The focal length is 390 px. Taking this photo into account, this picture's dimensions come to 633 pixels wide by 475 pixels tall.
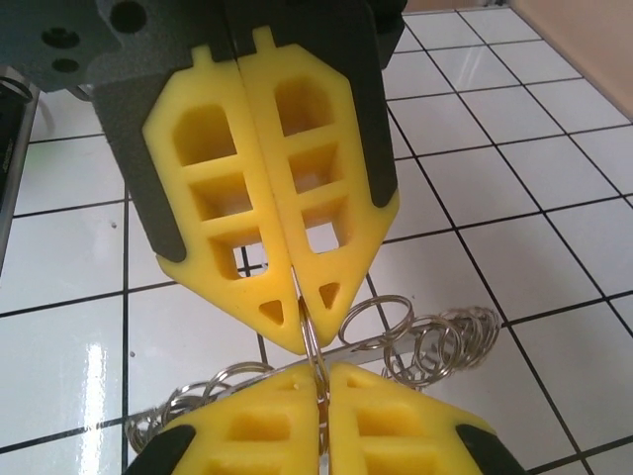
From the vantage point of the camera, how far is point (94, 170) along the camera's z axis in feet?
1.27

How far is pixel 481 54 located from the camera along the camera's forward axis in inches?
21.85

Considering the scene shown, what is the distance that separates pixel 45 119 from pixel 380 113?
48.0cm

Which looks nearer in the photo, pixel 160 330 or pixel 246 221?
pixel 246 221

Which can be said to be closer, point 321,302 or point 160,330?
point 321,302

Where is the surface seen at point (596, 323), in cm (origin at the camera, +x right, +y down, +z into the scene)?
(23.7, 6.9, 32.7)

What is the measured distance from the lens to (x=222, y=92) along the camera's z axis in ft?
0.24

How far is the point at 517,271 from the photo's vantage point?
0.35m

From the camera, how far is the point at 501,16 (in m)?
0.63

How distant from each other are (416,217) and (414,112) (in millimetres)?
163

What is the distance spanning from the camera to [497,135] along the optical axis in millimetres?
457

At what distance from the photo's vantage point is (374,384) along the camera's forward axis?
0.08 meters

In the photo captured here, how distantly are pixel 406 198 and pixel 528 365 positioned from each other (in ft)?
0.60

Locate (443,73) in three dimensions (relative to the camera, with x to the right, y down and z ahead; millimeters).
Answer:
(171, -226, 522)

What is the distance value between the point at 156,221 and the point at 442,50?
0.59 metres

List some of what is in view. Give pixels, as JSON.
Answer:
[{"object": "keyring", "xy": [396, 337]}]

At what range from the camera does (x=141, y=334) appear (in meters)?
0.30

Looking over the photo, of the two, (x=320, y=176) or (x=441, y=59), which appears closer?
(x=320, y=176)
